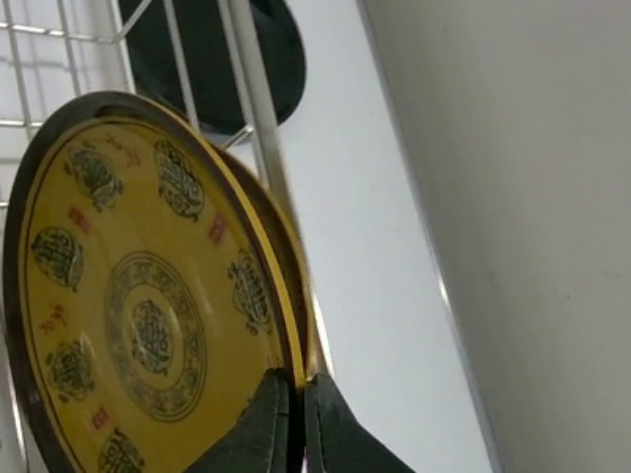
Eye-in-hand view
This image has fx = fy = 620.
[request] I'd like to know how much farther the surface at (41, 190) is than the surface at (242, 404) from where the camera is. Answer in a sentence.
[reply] I'd say 4.7 cm.
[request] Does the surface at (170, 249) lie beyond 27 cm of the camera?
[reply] no
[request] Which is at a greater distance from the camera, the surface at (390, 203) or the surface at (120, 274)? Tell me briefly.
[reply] Looks like the surface at (390, 203).
